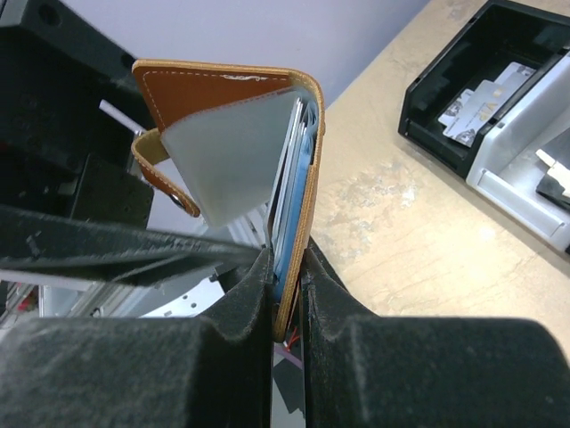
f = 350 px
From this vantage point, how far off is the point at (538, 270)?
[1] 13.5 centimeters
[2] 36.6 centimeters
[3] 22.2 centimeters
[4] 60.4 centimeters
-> 2
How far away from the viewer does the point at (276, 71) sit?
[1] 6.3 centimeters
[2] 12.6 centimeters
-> 2
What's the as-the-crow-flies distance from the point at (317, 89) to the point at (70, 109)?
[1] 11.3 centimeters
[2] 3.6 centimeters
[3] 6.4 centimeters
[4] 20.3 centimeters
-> 1
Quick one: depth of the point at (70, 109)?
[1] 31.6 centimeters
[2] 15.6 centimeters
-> 2
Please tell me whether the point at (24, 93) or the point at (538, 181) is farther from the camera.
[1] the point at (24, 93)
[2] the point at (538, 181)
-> 2
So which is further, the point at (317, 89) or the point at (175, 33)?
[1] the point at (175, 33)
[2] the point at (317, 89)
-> 1
